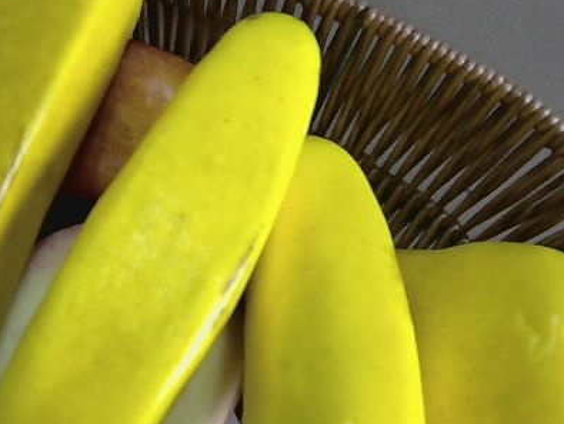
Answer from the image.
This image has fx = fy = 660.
1. How much distance separates the camera from the spot at (483, 114)? (in inches) Roughly is fine.
8 inches
2. depth from camera for the spot at (74, 331)
(in inches) Roughly is fine.
5 inches
3. Quick one: depth of the spot at (252, 351)? (in inches) Roughly is fine.
6 inches
4. How far into the scene is the spot at (457, 203), counting from the camera? (in inches) Roughly is fine.
9 inches
5. Give the depth of the spot at (466, 326) relative to the camera. (in inches) Roughly is fine.
7 inches
6. Nearer to camera: the spot at (187, 241), or the spot at (184, 17)?
The spot at (187, 241)
